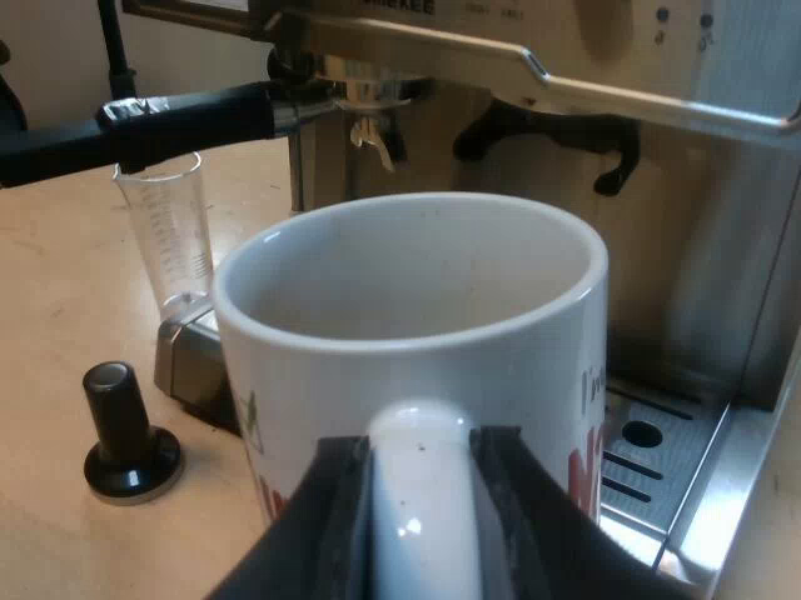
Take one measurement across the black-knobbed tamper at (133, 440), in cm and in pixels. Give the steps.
True size ≈ 7.3 cm
Edges: (132, 366), (134, 501)
Size in the image = √((134 - 132)² + (501 - 366)²) = 135 px
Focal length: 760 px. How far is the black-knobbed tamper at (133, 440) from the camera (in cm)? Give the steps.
Distance from the camera = focal length · true size / size in the image = 760 · 7.3 / 135 = 41.1 cm
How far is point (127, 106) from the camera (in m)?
0.328
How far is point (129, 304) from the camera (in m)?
0.557
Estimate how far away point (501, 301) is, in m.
0.189
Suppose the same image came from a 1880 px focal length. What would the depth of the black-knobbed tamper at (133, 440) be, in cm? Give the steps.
Distance from the camera = focal length · true size / size in the image = 1880 · 7.3 / 135 = 101.7 cm
